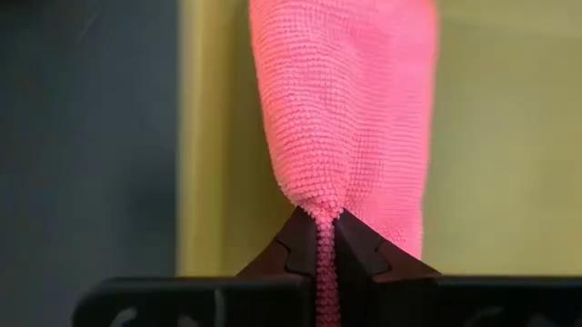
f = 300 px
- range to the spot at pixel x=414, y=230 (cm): 14.2
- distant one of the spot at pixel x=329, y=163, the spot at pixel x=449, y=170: spot at pixel x=449, y=170
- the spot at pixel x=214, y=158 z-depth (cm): 13.9
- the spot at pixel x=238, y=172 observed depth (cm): 14.2
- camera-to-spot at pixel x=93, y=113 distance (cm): 12.5
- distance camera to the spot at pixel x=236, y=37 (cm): 13.4
